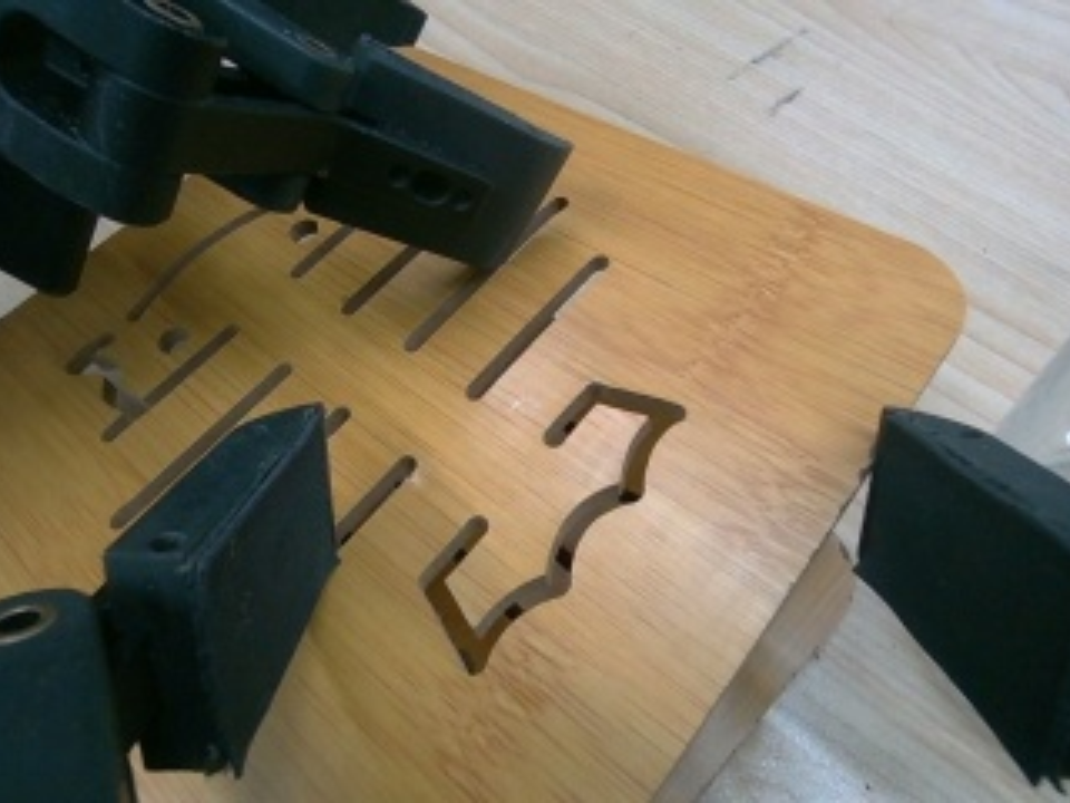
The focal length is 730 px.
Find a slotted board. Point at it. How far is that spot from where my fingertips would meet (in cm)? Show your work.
Where the fingertips would meet: at (590, 443), depth: about 11.2 cm
Slotted board: at (764, 316), depth: about 9.8 cm
Forward = object depth - fingertip depth = 9.8 - 11.2 = -1.4 cm
Right of the fingertips: about 2.2 cm
Down from the fingertips: about -1.8 cm
Distance = sqrt(forward^2 + right^2 + down^2) = sqrt((-1.4)^2 + 2.2^2 + (-1.8)^2) = 3.2 cm
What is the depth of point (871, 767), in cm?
13.5
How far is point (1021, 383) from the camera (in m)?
0.18
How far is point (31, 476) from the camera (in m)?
0.10
